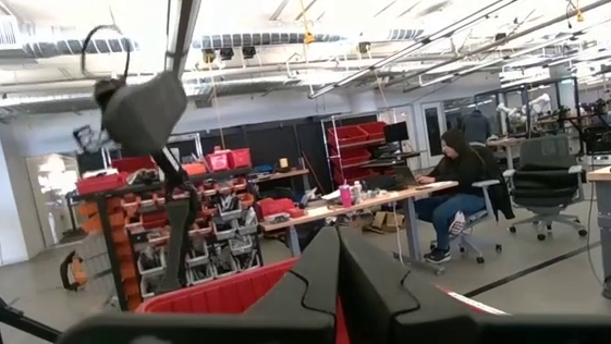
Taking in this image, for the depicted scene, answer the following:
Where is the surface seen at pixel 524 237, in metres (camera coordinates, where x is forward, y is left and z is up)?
(3.677, -2.291, -0.690)

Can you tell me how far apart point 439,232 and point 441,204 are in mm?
272

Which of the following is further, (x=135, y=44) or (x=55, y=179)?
(x=55, y=179)

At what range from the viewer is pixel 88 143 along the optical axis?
67.4 cm

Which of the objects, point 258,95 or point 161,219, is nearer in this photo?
point 161,219

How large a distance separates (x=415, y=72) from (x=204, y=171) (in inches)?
176.02

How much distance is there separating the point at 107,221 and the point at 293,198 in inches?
60.13

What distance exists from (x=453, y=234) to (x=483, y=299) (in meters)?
0.832

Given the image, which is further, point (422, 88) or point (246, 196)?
point (422, 88)

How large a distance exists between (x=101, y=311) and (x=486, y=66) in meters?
6.197

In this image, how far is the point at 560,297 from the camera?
243.5 centimetres

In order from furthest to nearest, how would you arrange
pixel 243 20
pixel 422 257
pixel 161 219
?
pixel 243 20, pixel 422 257, pixel 161 219

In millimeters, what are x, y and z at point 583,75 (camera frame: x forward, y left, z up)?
(5471, -4274, 1483)

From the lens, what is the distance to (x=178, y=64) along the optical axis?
11.723 feet

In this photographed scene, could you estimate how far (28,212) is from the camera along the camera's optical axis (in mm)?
5234

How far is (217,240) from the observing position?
2490mm

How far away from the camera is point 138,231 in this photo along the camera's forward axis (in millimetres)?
2520

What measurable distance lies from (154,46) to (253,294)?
12.329ft

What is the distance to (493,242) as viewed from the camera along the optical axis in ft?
11.771

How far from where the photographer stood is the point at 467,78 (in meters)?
5.815

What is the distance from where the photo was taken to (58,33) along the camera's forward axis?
3.474 meters

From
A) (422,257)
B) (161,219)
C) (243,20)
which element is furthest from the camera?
(243,20)

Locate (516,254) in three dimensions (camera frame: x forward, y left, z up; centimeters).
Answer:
(329.7, -198.5, -77.3)
